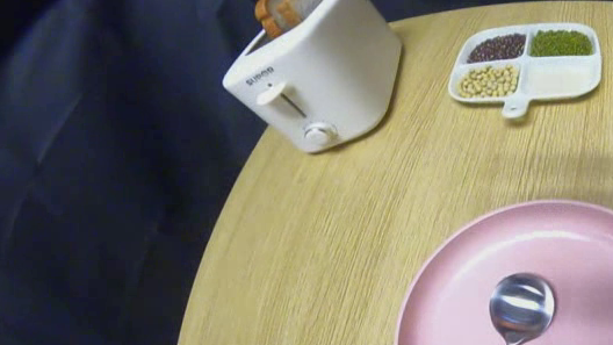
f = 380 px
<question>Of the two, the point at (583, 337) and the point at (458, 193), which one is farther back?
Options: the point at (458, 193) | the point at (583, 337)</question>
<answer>the point at (458, 193)</answer>
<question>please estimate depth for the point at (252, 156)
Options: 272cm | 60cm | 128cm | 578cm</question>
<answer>60cm</answer>
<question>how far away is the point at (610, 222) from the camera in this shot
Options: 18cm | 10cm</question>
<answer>18cm</answer>
